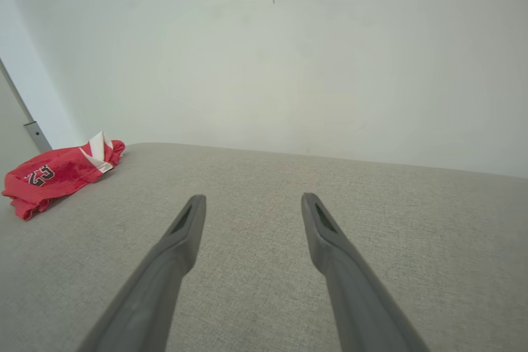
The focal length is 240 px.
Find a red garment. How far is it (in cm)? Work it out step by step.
Pixel: (52, 176)
Edge pixels: (12, 199), (114, 140)
Apparent size = √((114 − 12)² + (199 − 140)²) = 118 px
Actual size ≈ 18.4 cm
Distance = focal length × actual size / apparent size = 240 × 18.4 / 118 = 37.4 cm
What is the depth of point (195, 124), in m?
0.700
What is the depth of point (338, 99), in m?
0.494
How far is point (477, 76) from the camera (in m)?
0.378
